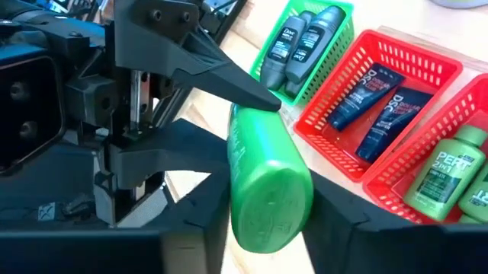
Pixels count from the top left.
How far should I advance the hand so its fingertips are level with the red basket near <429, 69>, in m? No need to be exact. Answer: 0.18 metres along the approach axis.
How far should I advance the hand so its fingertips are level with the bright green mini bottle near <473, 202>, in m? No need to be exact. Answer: 0.10 metres along the approach axis.
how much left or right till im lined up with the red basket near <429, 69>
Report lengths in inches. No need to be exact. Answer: Best guess: 8 inches to the right.
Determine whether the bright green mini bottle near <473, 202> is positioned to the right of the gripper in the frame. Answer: Yep
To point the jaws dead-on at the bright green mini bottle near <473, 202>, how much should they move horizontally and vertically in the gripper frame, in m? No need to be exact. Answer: It's 0.20 metres to the right and 0.08 metres down in the gripper's frame.
